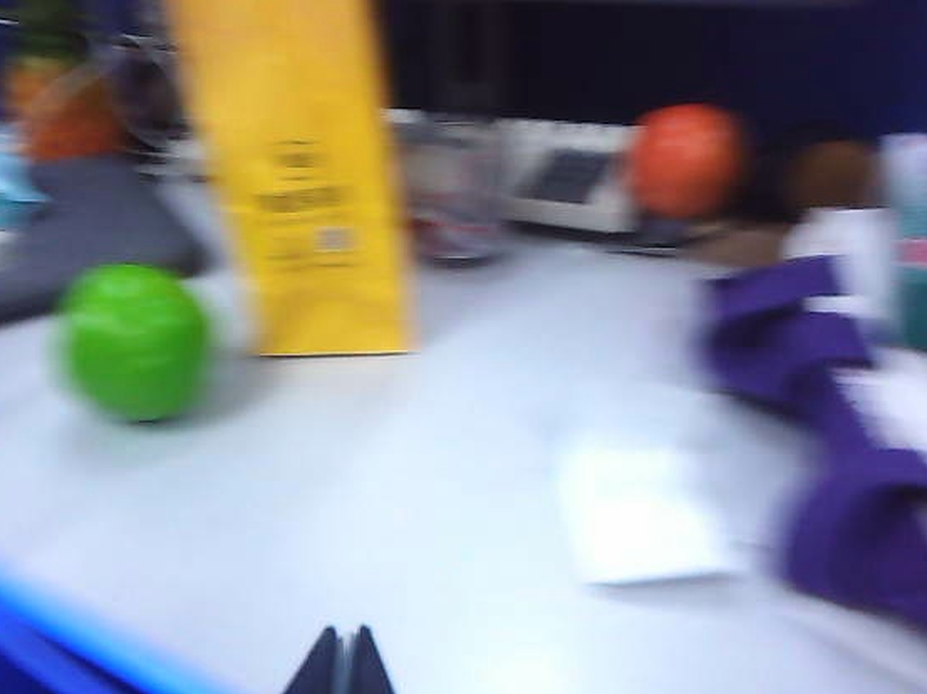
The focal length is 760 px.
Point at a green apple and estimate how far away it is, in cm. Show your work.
Location: (136, 331)
Edges: (134, 265), (134, 419)
Size in the image = 419 - 265 = 154 px
Actual size ≈ 7.9 cm
Depth = focal length · actual size / size in the image = 760 · 7.9 / 154 = 39.0 cm
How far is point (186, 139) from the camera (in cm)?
76.6
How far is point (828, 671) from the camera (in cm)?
26.5
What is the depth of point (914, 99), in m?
0.580
